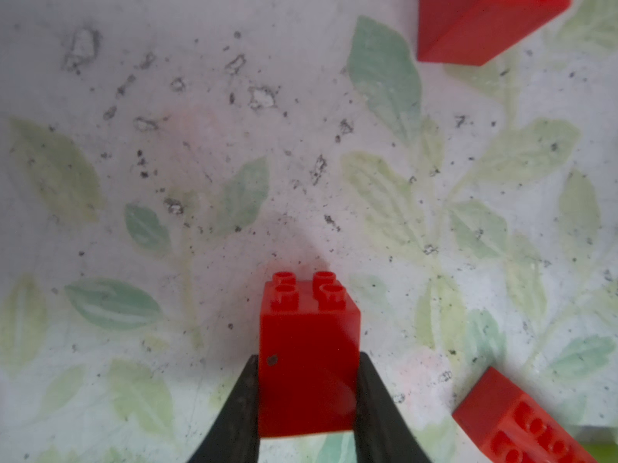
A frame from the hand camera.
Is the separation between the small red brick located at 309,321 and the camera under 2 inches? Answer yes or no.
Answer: no
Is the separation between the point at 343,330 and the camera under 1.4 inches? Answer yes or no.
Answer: no
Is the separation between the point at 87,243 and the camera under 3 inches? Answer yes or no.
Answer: no
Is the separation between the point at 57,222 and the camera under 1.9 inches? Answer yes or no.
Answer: no
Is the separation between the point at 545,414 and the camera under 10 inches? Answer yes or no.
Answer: yes
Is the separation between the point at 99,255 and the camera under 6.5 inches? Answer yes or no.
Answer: yes
